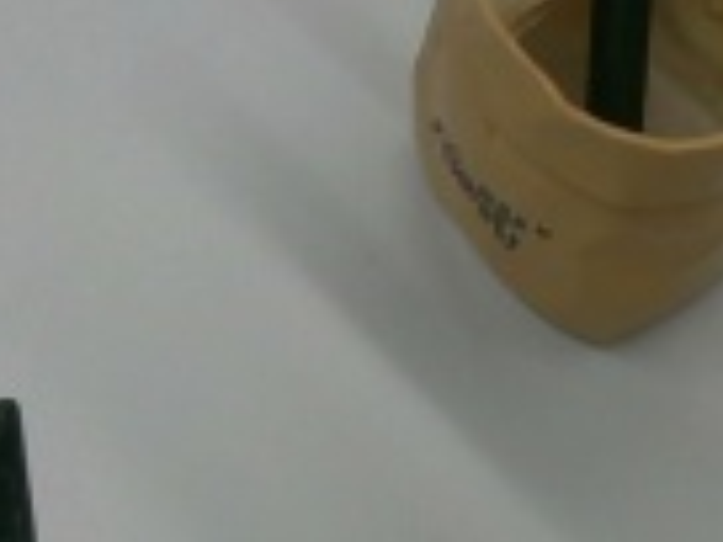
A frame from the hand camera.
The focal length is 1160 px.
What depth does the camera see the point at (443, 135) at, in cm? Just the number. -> 24.2
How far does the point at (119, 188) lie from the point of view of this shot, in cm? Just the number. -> 28.0
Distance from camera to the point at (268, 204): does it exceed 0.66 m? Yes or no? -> no
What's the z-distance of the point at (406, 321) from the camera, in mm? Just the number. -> 259
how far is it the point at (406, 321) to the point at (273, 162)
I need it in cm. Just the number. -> 5.3
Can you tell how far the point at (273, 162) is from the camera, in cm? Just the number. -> 28.2
